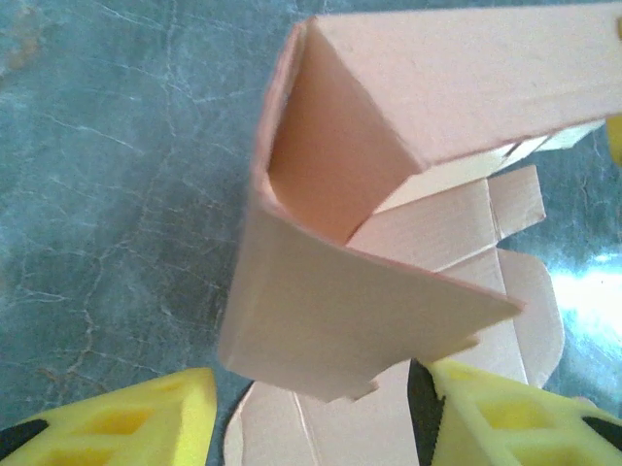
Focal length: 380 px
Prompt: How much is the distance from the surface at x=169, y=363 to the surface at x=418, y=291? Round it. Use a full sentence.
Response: Measured point to point, the surface at x=169, y=363 and the surface at x=418, y=291 are 11 centimetres apart.

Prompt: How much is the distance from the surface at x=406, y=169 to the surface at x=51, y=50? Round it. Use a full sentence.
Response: Measured point to point, the surface at x=406, y=169 and the surface at x=51, y=50 are 13 centimetres apart.

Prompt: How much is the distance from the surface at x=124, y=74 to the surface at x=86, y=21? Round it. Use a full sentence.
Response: Measured point to point, the surface at x=124, y=74 and the surface at x=86, y=21 are 2 centimetres apart.

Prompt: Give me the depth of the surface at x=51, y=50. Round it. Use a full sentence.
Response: The depth of the surface at x=51, y=50 is 13 centimetres.

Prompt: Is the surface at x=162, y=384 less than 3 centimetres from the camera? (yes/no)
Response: No.

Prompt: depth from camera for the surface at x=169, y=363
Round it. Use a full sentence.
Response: The z-distance from the camera to the surface at x=169, y=363 is 14 centimetres.

